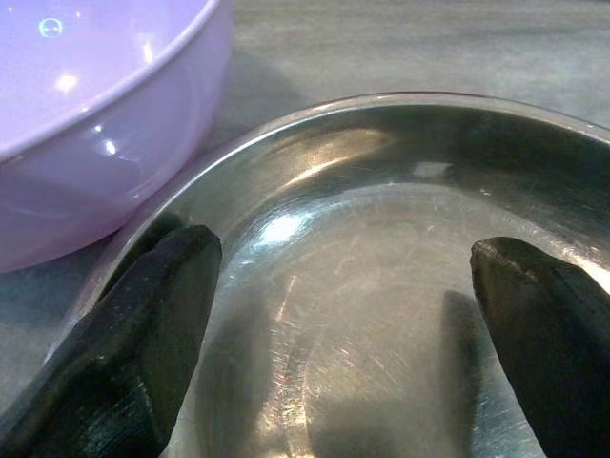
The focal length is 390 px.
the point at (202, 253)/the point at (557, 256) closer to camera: point at (202, 253)
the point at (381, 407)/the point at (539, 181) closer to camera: point at (381, 407)
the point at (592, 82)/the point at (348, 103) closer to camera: point at (348, 103)
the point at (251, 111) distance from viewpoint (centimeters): 15.3
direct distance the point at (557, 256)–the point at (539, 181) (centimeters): 2.3
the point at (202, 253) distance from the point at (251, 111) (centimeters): 8.4
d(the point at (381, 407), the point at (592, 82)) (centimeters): 15.5
